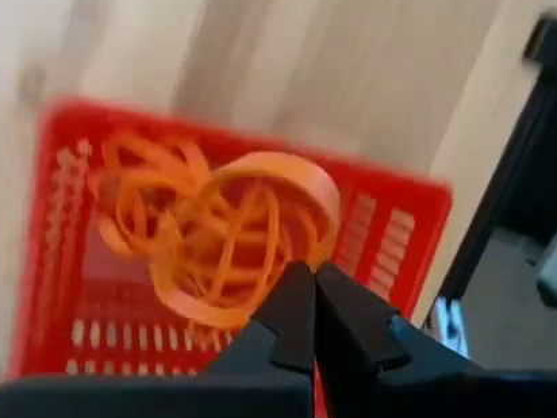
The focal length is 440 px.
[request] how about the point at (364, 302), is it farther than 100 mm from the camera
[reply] nope
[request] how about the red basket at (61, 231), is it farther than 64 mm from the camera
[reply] yep
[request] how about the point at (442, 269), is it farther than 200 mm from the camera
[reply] yep
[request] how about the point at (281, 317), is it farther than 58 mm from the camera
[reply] yep
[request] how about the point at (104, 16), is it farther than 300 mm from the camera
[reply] nope
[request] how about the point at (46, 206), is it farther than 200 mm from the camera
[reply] nope
